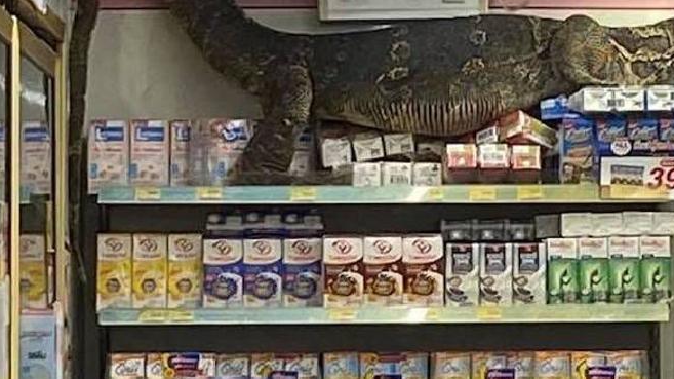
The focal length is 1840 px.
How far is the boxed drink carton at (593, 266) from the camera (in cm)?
594.1
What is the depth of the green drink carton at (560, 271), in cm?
594.1
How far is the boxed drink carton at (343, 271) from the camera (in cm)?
588.7
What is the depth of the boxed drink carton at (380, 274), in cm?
590.2
